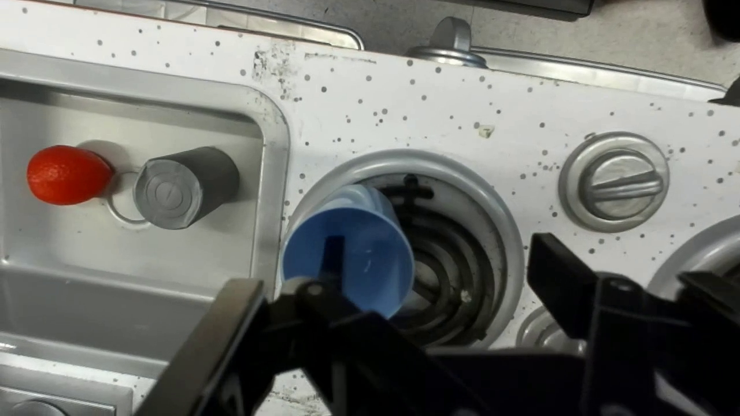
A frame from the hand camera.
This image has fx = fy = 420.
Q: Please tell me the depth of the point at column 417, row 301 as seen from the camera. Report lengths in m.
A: around 0.221m
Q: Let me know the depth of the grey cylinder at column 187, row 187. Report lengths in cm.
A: around 24.1cm
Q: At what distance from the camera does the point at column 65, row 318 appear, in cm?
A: around 28.8cm
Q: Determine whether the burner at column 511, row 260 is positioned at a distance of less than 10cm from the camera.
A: no
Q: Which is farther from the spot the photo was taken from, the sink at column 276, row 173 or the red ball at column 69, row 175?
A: the red ball
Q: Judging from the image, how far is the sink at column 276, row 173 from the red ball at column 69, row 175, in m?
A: around 0.155m
